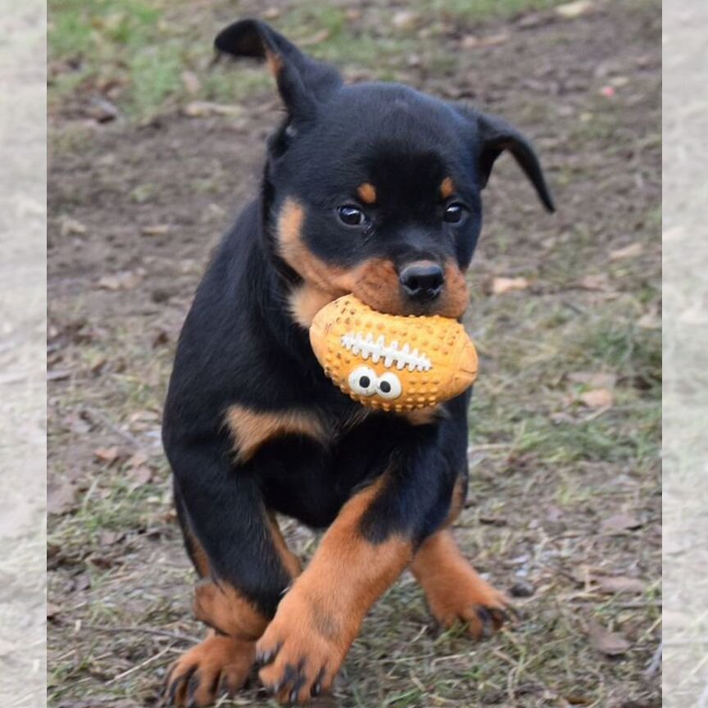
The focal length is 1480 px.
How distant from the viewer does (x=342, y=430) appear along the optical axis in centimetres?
321

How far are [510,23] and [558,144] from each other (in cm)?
189

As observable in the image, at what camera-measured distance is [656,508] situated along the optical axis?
13.9 ft

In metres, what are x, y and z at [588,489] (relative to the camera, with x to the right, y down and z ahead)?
(0.69, 0.40, 4.35)

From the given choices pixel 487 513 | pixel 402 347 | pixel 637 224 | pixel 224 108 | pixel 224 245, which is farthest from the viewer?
pixel 224 108

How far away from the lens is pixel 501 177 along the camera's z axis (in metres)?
6.95

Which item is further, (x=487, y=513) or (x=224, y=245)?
(x=487, y=513)

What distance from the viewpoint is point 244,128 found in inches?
300

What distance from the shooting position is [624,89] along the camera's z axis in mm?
7816

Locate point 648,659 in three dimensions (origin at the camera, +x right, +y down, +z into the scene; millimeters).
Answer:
(680, 705, 3412)

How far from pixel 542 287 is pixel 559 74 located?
2.54 metres

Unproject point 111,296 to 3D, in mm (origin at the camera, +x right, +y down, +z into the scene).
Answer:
(-967, -230, 5883)

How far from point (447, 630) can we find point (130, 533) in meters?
1.04

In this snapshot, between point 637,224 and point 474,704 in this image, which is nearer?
point 474,704

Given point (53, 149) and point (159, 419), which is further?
point (53, 149)

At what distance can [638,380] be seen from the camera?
5172 millimetres

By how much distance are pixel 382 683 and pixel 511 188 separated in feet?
12.7

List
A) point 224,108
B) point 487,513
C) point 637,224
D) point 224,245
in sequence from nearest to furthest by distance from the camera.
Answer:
1. point 224,245
2. point 487,513
3. point 637,224
4. point 224,108

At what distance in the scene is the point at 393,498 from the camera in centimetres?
313

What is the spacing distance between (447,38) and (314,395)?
588cm

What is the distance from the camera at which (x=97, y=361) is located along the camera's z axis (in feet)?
17.2

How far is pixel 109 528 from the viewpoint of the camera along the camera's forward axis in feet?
13.6

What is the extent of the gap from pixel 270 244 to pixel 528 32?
19.3ft
